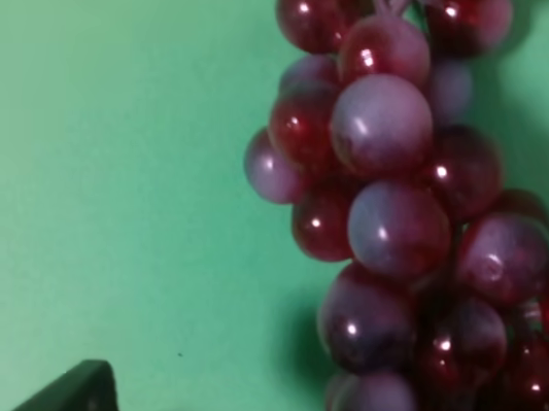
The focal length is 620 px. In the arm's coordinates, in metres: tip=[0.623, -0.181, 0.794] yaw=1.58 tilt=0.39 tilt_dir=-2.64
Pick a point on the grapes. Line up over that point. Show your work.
Grapes: at (398, 225)
Going straight down, the gripper lands at: (351, 387)
Error right in the image ~ 0.009 m
Error up in the image ~ 0.032 m
Image right, in the arm's axes = (cos(yaw), sin(yaw)) = (cos(1.58), sin(1.58)) = (-0.009, 1.000)
Image up, in the arm's axes = (-sin(yaw), cos(yaw)) = (-1.000, -0.009)
Move = error right * image right + error up * image up = 0.009 * (-0.009, 1.000) + 0.032 * (-1.000, -0.009) = (-0.032, 0.009) m
New position = tip + move = (0.623, -0.181) + (-0.032, 0.009) = (0.591, -0.172) m
Length of the move = sqrt((-0.032)**2 + 0.009**2) = 0.033 m
Lined up before moving (within 0.02 m)? 0.033 >= 0.02, so no
